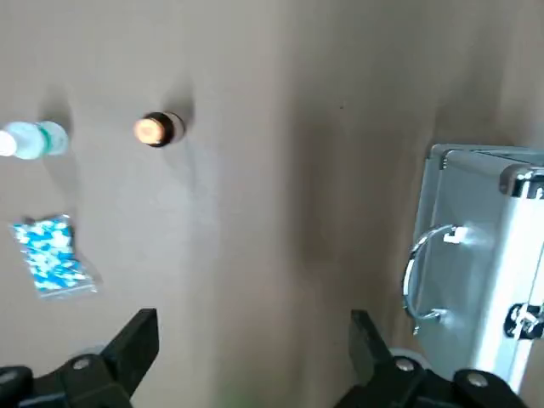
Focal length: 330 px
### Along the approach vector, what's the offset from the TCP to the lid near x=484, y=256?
14.2 cm.

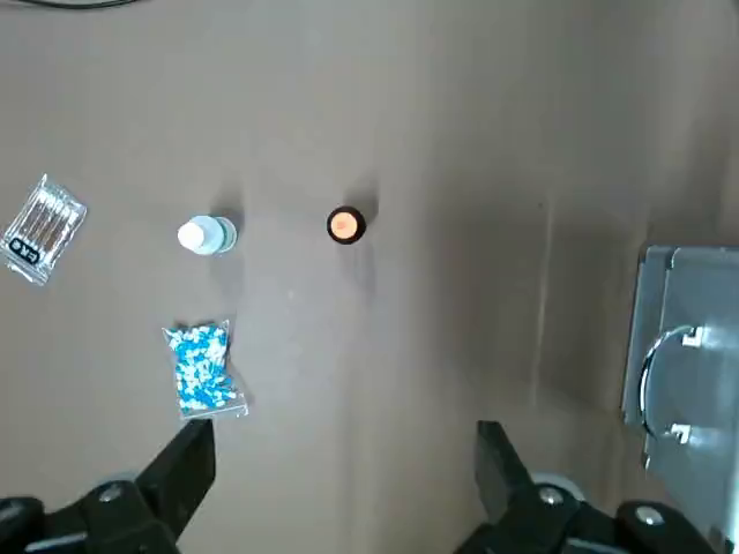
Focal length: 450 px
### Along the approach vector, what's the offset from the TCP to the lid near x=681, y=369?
27.7 cm.

